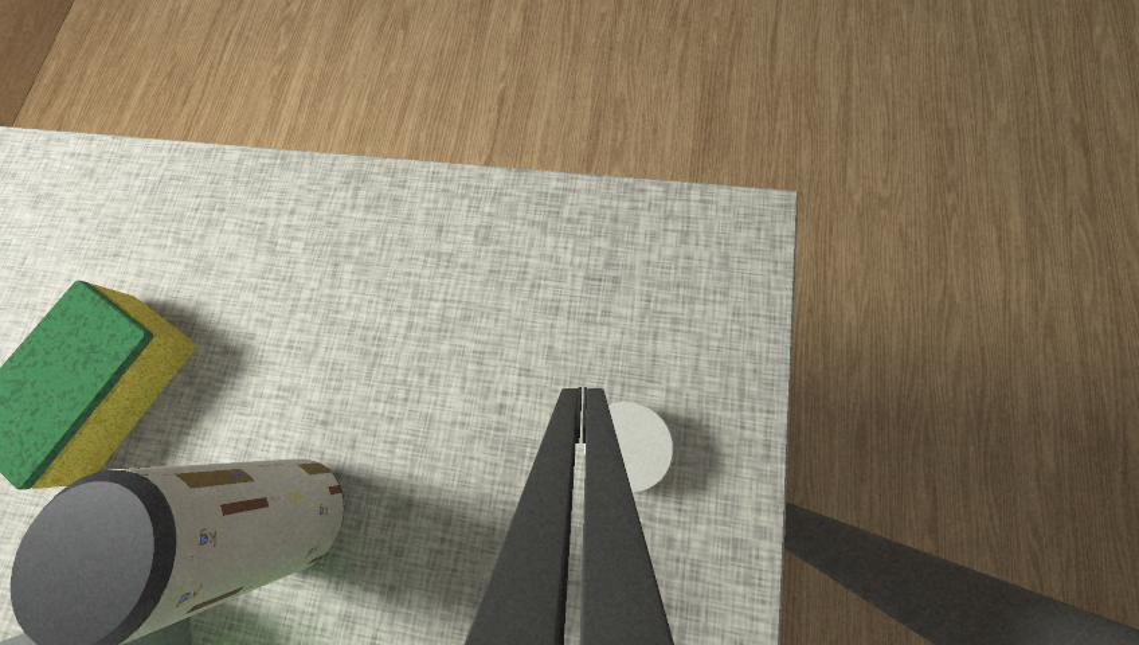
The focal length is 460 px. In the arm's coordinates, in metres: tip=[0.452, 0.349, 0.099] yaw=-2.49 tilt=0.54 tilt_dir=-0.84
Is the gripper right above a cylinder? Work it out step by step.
Cylinder: pixel (642, 444)
Spot straight below the gripper: (598, 415)
Offset right in the image ≈ 0.026 m
Offset up in the image ≈ -0.017 m
Image right, in the arm's axes = (cos(yaw), sin(yaw)) = (cos(-2.49), sin(-2.49)) = (-0.795, -0.606)
Image up, in the arm's axes = (-sin(yaw), cos(yaw)) = (0.606, -0.795)
Move = offset right × image right + offset up × image up = 0.026 × (-0.795, -0.606) + (-0.017) × (0.606, -0.795) = (-0.031, -0.002) m
Target = tip + move = (0.452, 0.349) + (-0.031, -0.002) = (0.421, 0.347) m
Length of the move = √((-0.031)² + (-0.002)²) = 0.031 m
Lined up (within 0.02 m)? 0.031 ≥ 0.02, so no
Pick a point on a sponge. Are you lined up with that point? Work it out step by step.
Sponge: pixel (82, 384)
Spot straight below the gripper: (598, 415)
Offset right in the image ≈ -0.317 m
Offset up in the image ≈ 0.014 m
Image right, in the arm's axes = (cos(yaw), sin(yaw)) = (cos(-2.49), sin(-2.49)) = (-0.795, -0.606)
Image up, in the arm's axes = (-sin(yaw), cos(yaw)) = (0.606, -0.795)
Move = offset right × image right + offset up × image up = -0.317 × (-0.795, -0.606) + 0.014 × (0.606, -0.795) = (0.260, 0.181) m
Target = tip + move = (0.452, 0.349) + (0.260, 0.181) = (0.712, 0.530) m
Length of the move = √(0.260² + 0.181²) = 0.317 m
Lined up (within 0.02 m)? 0.317 ≥ 0.02, so no
